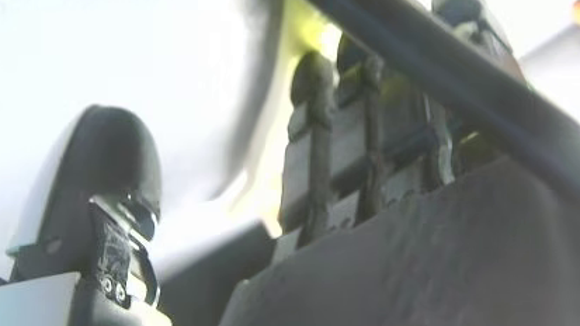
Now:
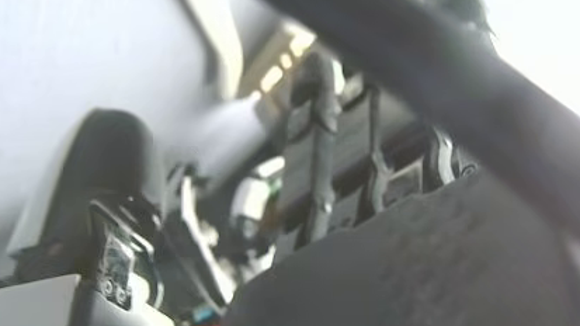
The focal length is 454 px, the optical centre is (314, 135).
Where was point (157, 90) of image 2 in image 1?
[178, 205]
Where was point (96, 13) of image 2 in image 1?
[178, 153]
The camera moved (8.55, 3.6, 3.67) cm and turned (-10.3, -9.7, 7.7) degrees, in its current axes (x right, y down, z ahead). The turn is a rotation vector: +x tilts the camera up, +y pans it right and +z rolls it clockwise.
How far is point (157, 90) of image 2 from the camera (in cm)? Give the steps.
Same point in image 1: (178, 205)
Lens distortion: small
Without the rotation = (178, 205) rotated by (10.3, 9.7, -7.7) degrees = (264, 134)
Parallax in x = 264 - 157 = 107 px
Pixels from centre = 264 - 314 = -50 px
Depth = (focal length * move right - pixels from centre * move ahead) / parallax = (454 * 8.55 - (-50) * 3.67) / 107 = (3881.7 - (-183.5)) / 107 = 4065.2 / 107 = 38.0 cm
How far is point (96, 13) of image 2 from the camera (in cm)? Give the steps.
Same point in image 1: (178, 153)
Lens distortion: small
Without the rotation = (178, 153) rotated by (10.3, 9.7, -7.7) degrees = (256, 84)
Parallax in x = 256 - 96 = 160 px
Pixels from centre = 256 - 314 = -58 px
Depth = (focal length * move right - pixels from centre * move ahead) / parallax = (454 * 8.55 - (-58) * 3.67) / 160 = (3881.7 - (-212.86)) / 160 = 4094.56 / 160 = 25.6 cm
